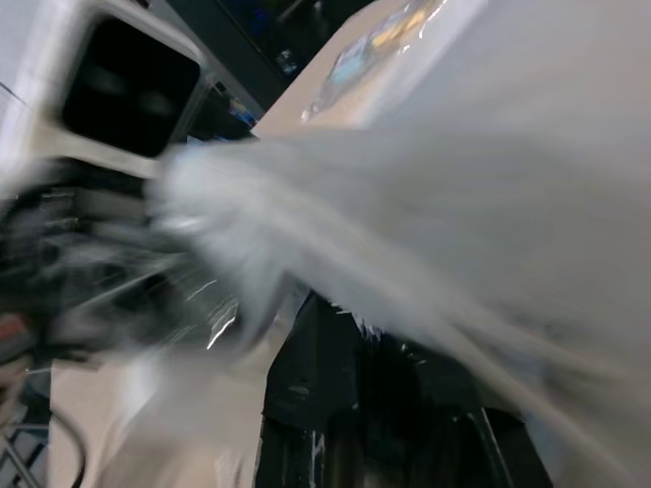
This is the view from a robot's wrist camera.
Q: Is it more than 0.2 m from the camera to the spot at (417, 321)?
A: nope
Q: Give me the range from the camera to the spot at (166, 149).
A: Around 11.4 cm.
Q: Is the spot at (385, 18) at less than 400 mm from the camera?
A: nope
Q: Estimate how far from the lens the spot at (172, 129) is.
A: 11.8 cm, roughly.
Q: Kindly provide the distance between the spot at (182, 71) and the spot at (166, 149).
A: The distance is about 2.9 cm.
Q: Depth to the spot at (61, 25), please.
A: Depth: 10.9 cm.
